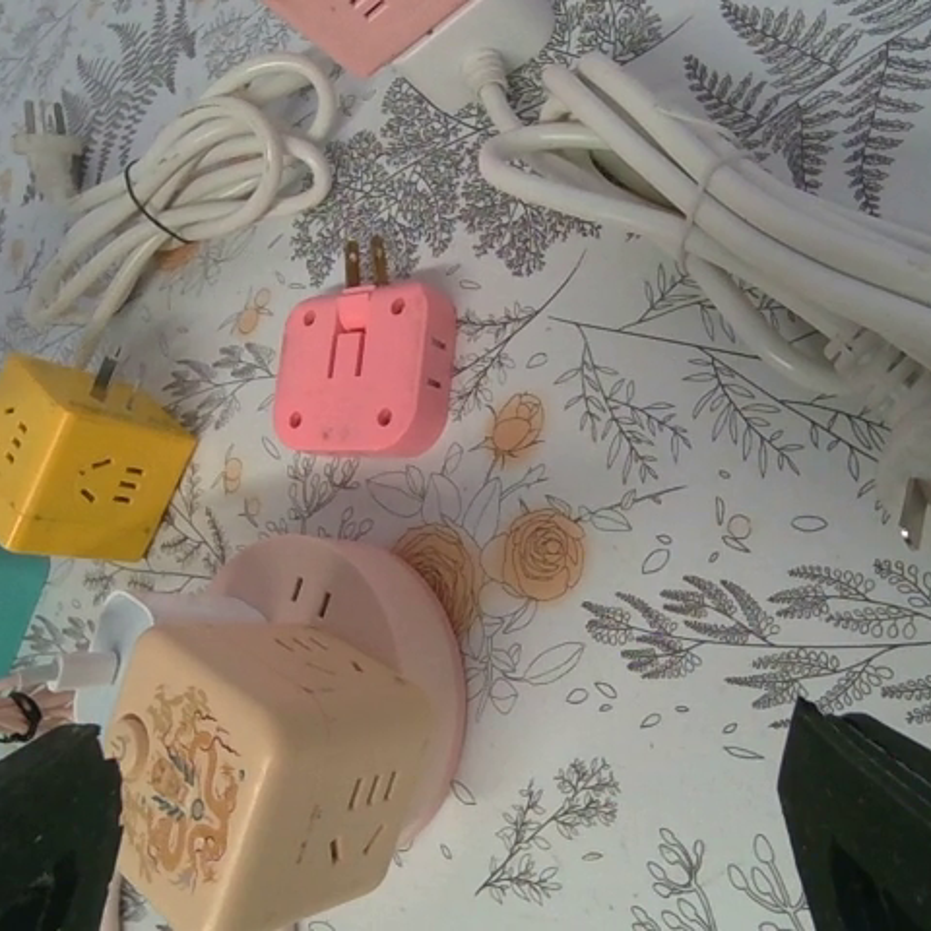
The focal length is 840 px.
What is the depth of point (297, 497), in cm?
30.1
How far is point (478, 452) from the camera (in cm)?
25.8
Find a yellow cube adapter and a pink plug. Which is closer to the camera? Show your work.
Yellow cube adapter: at (78, 454), depth ≈ 30.2 cm
Pink plug: at (369, 350), depth ≈ 26.9 cm
Comparison: 26.9 < 30.2
Closer: pink plug
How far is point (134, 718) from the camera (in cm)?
19.4
